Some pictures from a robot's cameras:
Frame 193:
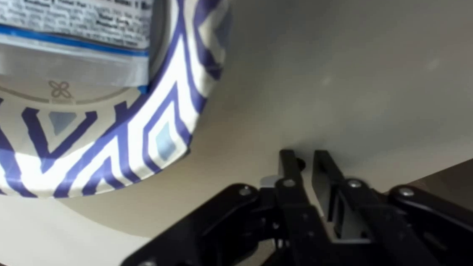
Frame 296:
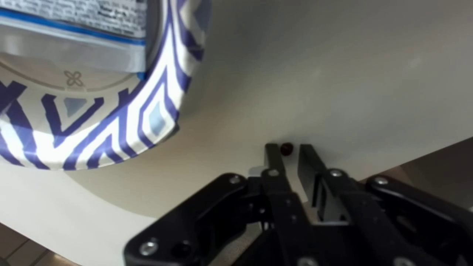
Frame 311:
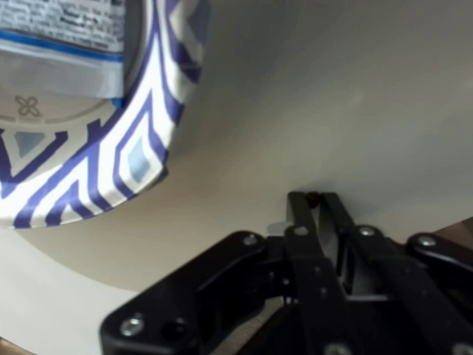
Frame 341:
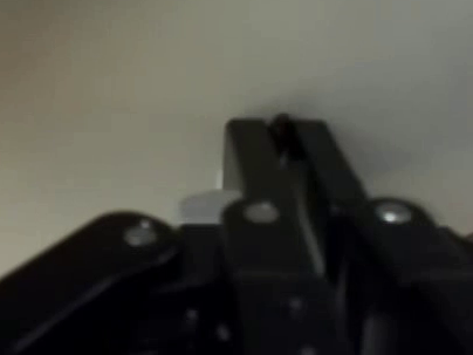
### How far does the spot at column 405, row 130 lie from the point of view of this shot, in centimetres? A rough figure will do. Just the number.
18

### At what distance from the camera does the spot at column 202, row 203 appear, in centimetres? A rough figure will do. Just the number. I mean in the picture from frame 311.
17

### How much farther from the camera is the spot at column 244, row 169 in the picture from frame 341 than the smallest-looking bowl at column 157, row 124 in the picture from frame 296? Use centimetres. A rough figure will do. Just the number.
3

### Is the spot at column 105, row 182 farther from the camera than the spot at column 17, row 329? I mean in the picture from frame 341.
yes

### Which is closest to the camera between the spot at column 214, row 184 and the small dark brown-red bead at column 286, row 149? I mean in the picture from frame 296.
spot at column 214, row 184

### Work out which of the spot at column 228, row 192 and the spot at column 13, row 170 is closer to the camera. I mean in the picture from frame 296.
spot at column 228, row 192

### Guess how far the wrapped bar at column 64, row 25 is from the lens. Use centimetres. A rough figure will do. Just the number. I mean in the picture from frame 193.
10

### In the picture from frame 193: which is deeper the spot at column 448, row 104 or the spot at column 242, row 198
spot at column 448, row 104

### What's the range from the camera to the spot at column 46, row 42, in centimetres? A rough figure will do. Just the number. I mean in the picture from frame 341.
16

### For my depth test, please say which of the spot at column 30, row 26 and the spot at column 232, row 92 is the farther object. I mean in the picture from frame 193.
spot at column 232, row 92

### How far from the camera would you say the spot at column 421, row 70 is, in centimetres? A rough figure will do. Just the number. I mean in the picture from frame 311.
14

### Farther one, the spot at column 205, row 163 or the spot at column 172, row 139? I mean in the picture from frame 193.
spot at column 205, row 163

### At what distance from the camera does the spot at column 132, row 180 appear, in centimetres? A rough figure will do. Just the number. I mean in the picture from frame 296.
19

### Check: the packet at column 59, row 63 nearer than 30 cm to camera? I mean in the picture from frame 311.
yes

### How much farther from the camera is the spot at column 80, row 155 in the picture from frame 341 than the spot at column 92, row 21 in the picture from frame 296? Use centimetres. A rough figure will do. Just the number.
7

